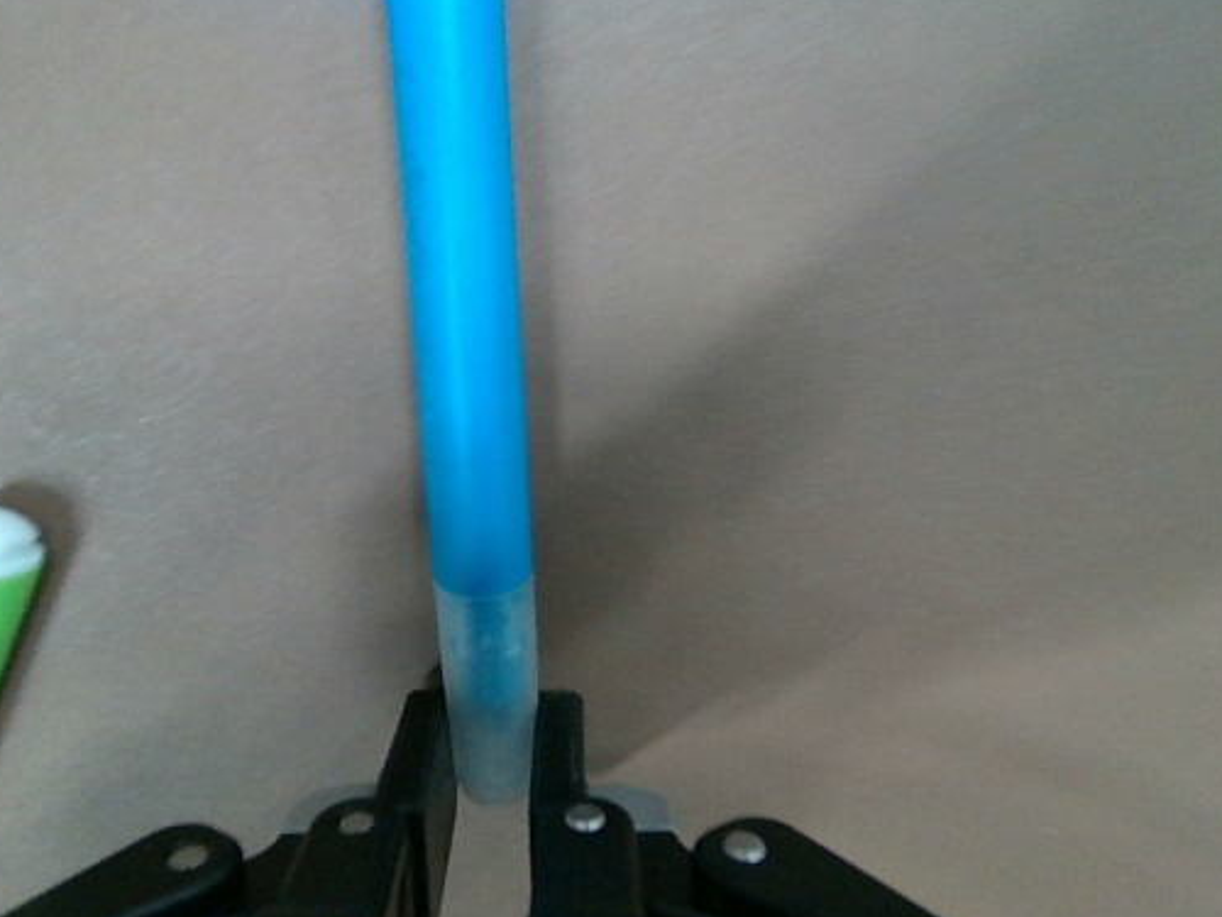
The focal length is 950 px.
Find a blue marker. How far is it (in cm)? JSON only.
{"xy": [458, 297], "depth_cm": 12.0}
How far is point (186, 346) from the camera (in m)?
0.145
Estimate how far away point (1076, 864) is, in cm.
17.2
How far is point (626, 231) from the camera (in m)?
0.142
